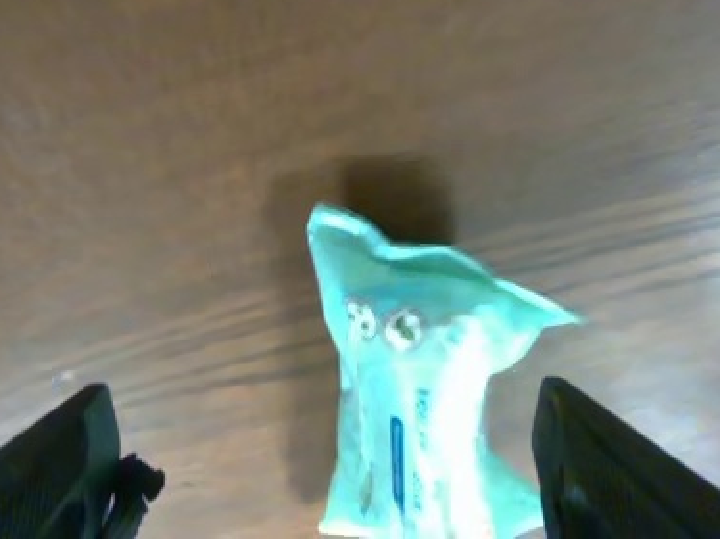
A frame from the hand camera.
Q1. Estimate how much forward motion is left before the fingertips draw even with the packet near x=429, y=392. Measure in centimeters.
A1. 6.7 centimetres

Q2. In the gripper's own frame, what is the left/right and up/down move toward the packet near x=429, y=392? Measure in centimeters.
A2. 2.9 centimetres to the right, 6.0 centimetres down

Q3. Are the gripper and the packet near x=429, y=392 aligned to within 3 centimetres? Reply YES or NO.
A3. NO

